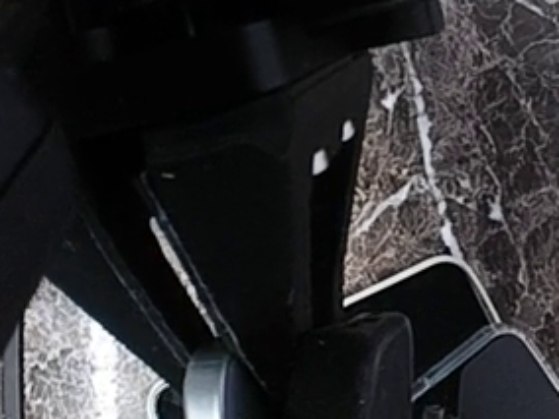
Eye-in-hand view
- farther from camera (pixel <260, 362> vs pixel <250, 83>): pixel <260, 362>
- pixel <520, 386> camera depth: 261 mm
- viewer distance to pixel <495, 30>: 313 mm
- depth reading for pixel <331, 388>: 96 mm
- range pixel <430, 75> to pixel <331, 388>: 241 mm
